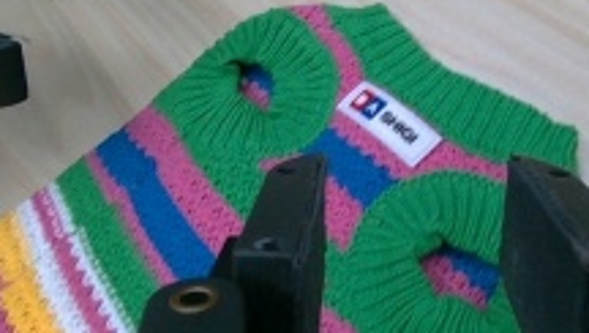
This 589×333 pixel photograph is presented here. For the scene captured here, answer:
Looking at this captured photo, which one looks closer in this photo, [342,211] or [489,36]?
[342,211]

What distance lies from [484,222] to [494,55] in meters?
0.071

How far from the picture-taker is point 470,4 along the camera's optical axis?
0.738 ft

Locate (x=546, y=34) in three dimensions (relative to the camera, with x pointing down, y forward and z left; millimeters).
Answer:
(-48, 207, -92)

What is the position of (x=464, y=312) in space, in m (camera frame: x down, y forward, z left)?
(0.040, 0.159, -0.047)

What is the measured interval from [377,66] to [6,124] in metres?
0.165

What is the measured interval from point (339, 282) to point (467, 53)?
0.325ft

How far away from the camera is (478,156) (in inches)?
7.18

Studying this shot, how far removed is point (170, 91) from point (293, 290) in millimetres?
173

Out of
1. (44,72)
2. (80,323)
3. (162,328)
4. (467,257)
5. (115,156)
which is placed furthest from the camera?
(44,72)

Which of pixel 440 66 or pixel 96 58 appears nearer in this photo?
pixel 440 66

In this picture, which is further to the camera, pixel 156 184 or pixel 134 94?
pixel 134 94

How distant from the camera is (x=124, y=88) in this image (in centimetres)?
25.8

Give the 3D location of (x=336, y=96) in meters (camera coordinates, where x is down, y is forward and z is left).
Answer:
(-0.025, 0.212, -0.016)

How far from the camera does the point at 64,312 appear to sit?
20.2 cm

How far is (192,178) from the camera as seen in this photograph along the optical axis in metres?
0.208

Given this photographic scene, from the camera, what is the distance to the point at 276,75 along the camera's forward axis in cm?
22.7

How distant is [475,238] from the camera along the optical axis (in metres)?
0.169

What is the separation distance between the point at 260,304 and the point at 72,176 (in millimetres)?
178

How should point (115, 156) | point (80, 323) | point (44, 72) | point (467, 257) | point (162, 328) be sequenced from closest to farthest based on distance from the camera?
1. point (162, 328)
2. point (467, 257)
3. point (80, 323)
4. point (115, 156)
5. point (44, 72)

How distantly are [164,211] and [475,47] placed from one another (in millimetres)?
126

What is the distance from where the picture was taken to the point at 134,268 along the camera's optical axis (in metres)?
0.202

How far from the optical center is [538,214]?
0.084 metres
